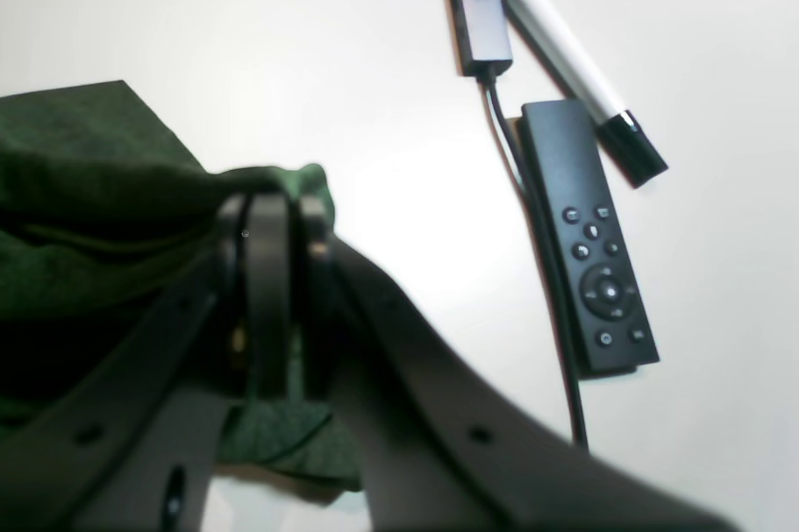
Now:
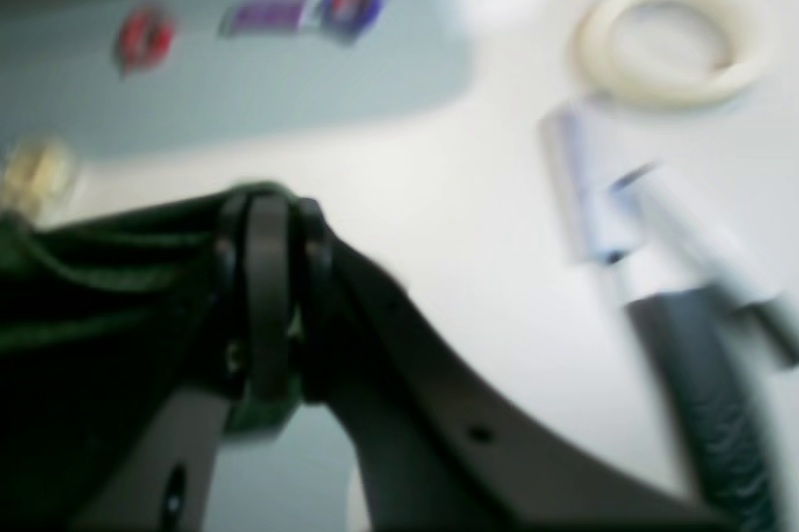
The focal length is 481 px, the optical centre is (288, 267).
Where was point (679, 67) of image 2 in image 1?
out of view
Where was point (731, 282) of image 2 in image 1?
[593, 99]
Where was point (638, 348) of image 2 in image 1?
[511, 160]
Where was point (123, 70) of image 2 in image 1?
out of view
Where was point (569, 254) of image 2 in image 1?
[447, 64]
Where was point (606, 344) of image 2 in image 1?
[481, 156]
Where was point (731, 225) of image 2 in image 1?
[592, 49]
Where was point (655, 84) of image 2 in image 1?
out of view
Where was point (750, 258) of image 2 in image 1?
[607, 80]
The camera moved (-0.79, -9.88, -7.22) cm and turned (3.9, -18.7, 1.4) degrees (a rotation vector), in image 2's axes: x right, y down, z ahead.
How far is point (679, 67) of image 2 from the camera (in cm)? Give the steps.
In image 1: out of view, so can't triangulate
Estimated depth: about 34.3 cm
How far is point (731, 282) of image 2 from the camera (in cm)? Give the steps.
In image 1: (593, 99)
Lens distortion: small
Without the rotation = (593, 99) rotated by (-3.9, 18.7, -1.4) degrees = (863, 74)
Disparity in y = 74 - 282 = -208 px
Pixels from centre = 74 - 267 = -193 px
Depth = (focal length * move down - pixels from centre * move ahead) / disparity = (481 * (-9.88) - (-193) * (-7.22)) / (-208) = (-4752.28 - 1393.46) / (-208) = -6145.74 / (-208) = 29.5 cm
